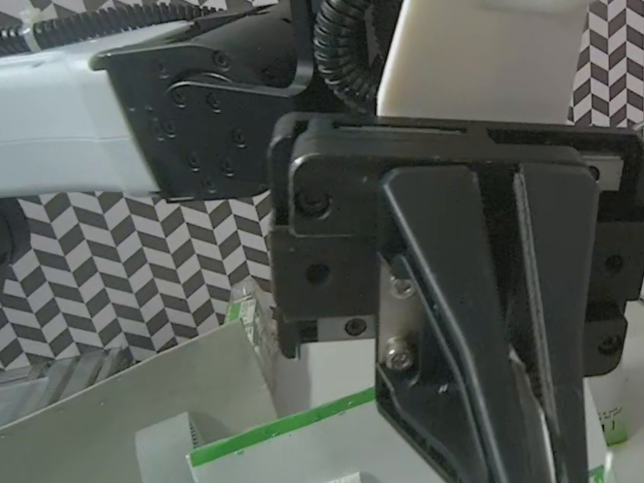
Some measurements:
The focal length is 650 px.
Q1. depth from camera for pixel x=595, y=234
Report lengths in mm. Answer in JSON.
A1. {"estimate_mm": 179}

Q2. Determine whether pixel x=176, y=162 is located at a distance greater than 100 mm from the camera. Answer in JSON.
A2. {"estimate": true}

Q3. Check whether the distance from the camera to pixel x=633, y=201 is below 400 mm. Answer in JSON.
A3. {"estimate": true}

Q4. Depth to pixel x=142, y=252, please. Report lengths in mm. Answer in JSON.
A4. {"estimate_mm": 874}

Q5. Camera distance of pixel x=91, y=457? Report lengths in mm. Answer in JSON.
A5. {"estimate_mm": 427}

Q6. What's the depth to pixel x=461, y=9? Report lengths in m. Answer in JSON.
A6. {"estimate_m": 0.144}

